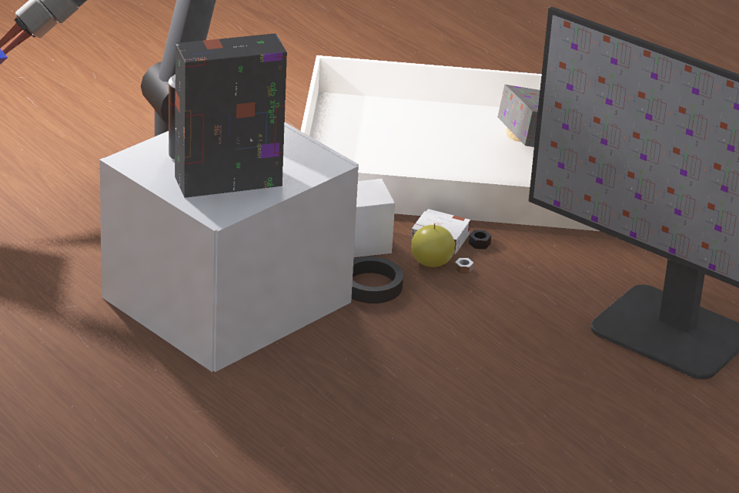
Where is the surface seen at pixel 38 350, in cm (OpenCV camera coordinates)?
(-50.5, 15.9, 349.8)

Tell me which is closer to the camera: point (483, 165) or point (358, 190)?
point (358, 190)

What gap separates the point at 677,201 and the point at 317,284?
571 mm

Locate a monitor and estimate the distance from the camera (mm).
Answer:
(645, 179), 3519 mm

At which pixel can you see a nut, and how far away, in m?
[463,265], 3.733 m

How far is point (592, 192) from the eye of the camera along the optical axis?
3.594 m

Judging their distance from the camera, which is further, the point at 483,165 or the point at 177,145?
the point at 483,165

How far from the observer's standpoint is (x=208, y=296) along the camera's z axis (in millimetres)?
3409

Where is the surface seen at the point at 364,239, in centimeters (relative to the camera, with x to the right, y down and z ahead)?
(-0.8, -1.2, 374.6)

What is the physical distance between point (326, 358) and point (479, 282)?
337mm

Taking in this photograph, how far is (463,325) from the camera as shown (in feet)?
11.852

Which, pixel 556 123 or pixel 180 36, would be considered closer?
pixel 556 123

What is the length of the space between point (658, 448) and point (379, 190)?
0.682m

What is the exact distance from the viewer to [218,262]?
3.368 metres

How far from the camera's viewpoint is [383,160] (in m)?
4.021

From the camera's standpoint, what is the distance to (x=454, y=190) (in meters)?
3.848

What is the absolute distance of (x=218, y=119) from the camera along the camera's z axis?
11.000ft

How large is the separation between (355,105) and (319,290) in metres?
0.689

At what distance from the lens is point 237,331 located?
3472 millimetres
